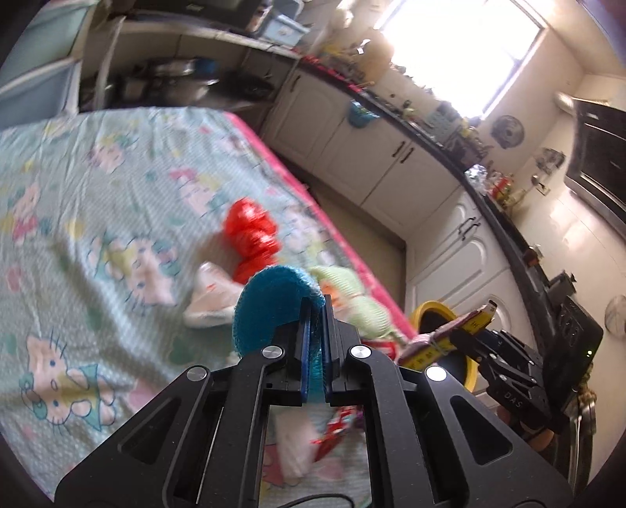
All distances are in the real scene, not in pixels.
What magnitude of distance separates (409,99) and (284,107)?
0.989m

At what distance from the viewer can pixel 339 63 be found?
1.393 metres

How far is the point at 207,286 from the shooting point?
208 mm

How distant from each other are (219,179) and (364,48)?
66.44 inches

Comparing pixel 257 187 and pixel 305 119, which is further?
pixel 305 119

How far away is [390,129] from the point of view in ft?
4.090

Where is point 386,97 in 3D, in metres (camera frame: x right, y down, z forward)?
(0.581, -1.197, 1.575)

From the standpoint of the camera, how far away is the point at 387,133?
1.266 meters

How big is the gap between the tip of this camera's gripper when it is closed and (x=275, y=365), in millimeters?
59

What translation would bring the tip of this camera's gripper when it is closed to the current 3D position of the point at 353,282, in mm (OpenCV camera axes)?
(56, 13, 200)

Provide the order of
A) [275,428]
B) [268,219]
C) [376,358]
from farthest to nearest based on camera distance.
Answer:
[268,219] → [275,428] → [376,358]

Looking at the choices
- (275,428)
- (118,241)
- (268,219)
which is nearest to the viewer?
(275,428)

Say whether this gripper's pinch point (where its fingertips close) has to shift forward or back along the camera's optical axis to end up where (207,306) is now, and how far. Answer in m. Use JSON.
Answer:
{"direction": "forward", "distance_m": 0.068}

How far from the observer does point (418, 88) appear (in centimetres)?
145.0

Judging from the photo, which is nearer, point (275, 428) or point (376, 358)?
point (376, 358)

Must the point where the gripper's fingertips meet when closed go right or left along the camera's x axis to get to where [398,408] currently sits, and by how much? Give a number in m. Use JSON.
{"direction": "right", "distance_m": 0.023}

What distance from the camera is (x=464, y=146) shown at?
148.3 centimetres

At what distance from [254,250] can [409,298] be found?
3.610 feet

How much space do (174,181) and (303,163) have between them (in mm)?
1339

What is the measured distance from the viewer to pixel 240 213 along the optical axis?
0.287 m

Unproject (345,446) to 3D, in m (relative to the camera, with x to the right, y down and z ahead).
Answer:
(0.037, 0.222, 0.201)

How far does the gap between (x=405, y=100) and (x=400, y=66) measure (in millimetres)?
311

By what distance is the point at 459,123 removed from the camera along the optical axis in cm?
145.3

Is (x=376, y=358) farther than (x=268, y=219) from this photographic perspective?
No

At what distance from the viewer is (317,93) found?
1.248 m

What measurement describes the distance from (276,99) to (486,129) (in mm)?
1644

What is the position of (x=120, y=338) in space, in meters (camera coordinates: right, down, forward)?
(-0.181, 0.085, 0.161)
